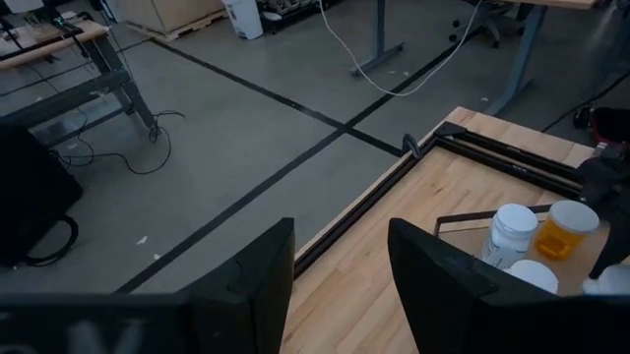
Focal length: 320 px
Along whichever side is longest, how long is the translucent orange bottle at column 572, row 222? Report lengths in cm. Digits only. 7.4
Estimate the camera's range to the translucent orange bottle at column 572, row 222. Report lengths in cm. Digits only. 35.2
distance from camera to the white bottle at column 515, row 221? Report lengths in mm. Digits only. 341
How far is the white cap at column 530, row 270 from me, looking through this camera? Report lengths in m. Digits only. 0.301
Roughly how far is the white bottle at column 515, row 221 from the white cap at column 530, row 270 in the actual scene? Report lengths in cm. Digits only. 5.9
